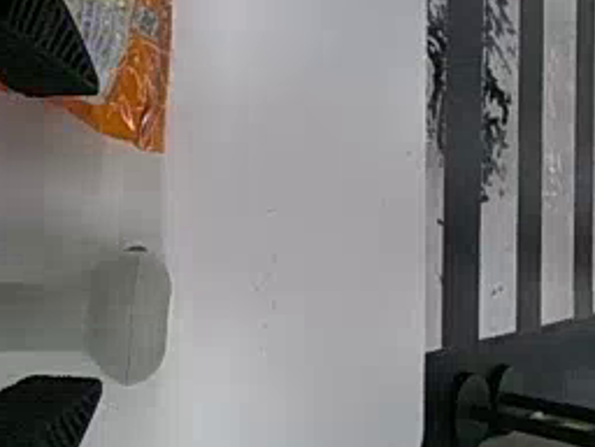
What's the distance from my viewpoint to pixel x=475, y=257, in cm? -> 222.6 cm
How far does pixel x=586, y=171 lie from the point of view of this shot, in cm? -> 333.7 cm
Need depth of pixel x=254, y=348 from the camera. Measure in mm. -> 367 mm
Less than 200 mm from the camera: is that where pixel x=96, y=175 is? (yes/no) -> no
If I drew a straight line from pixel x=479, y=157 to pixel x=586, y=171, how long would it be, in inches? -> 59.6 in
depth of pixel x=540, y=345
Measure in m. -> 2.750 m
